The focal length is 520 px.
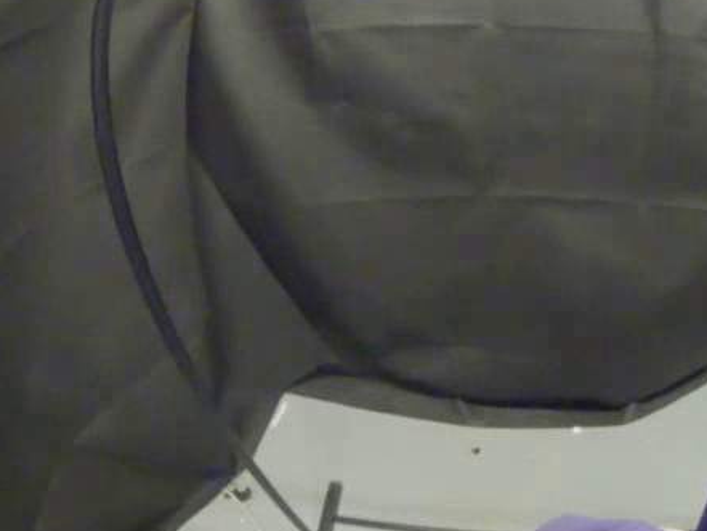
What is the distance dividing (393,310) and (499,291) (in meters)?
0.254

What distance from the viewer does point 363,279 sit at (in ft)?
3.757

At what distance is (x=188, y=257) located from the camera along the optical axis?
1045mm

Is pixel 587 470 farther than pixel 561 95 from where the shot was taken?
Yes

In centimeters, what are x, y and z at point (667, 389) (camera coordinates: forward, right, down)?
(110.6, 79.7, 37.3)

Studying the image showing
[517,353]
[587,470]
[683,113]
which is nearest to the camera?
[683,113]

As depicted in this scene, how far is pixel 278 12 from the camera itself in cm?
89.0

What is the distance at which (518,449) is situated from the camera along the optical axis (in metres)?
1.081

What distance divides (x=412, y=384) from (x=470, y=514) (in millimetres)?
435

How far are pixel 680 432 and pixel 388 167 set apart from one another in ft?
3.162

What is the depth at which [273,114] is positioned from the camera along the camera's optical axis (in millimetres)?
989

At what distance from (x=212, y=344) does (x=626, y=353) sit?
977 millimetres

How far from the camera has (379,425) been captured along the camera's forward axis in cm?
125.6

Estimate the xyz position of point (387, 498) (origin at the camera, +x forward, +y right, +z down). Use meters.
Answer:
(1.058, 0.030, 0.578)

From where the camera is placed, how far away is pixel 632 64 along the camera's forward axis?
2.479 ft

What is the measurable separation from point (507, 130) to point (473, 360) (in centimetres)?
63.2

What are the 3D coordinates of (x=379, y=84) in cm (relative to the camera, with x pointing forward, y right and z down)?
(90.6, 1.8, -37.2)

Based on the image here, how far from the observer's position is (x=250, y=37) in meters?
0.925

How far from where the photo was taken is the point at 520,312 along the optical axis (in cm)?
107.9

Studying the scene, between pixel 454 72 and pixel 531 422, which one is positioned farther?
pixel 531 422

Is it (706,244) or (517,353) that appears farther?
(517,353)

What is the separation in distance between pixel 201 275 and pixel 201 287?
30mm

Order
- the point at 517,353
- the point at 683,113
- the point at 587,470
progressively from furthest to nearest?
the point at 517,353, the point at 587,470, the point at 683,113
